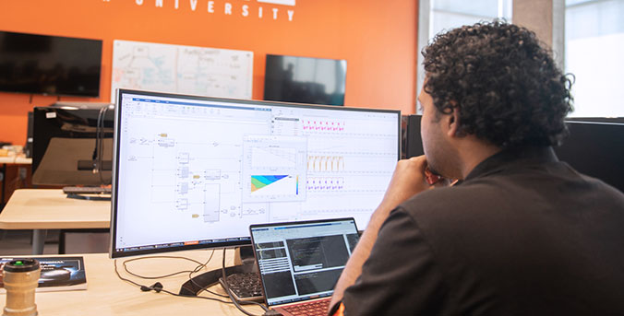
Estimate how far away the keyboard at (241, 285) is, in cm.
111.2
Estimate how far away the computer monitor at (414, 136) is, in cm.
144.7
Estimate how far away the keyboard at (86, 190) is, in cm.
222.7
